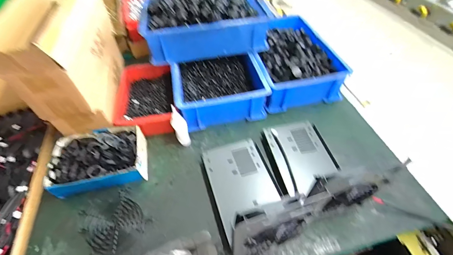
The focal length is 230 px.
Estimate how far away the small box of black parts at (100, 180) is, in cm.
44.0
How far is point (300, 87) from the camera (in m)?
0.583
